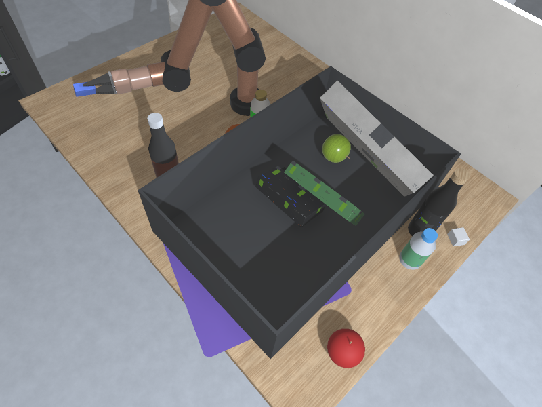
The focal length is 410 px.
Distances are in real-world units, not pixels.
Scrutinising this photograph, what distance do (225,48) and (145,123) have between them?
40.9 cm

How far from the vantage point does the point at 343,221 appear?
1014 millimetres

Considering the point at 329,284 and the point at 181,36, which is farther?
the point at 181,36

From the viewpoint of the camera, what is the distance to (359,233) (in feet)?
3.274

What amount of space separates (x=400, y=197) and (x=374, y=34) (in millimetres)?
462

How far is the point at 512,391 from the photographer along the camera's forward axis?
1.583 m

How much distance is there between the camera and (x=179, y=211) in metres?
0.987

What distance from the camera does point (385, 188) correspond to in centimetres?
107.8

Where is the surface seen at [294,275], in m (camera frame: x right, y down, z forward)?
(0.053, 0.162, 0.927)

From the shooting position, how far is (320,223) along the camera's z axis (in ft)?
3.302

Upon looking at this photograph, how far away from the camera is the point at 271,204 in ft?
3.372

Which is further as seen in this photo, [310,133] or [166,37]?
[166,37]

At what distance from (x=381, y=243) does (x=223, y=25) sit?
63.1 cm

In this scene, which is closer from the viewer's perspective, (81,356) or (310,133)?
(310,133)

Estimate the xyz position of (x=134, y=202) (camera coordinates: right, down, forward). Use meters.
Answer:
(-0.337, -0.003, 1.008)

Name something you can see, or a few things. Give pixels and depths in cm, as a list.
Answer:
- bottle (439, 203): 88.2 cm
- block (458, 237): 98.1 cm
- box (374, 140): 87.5 cm

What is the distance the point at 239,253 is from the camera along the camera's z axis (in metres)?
0.948

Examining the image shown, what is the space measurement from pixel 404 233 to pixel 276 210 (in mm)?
321
